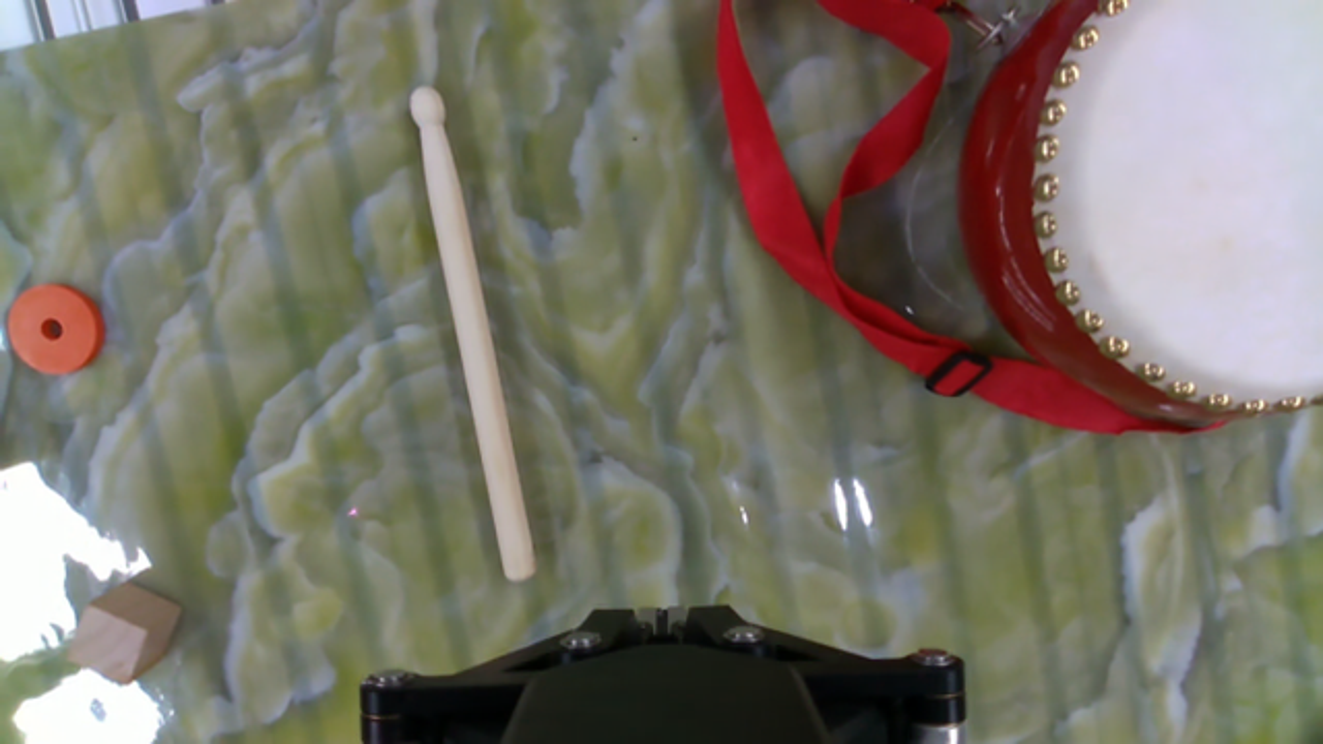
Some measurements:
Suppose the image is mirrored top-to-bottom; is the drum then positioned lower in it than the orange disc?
yes

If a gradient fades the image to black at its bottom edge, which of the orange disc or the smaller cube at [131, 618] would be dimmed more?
the smaller cube

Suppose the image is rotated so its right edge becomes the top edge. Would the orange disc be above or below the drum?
below

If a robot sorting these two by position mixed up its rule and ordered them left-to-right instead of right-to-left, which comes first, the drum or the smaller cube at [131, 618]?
the smaller cube

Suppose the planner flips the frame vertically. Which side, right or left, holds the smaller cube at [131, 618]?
left

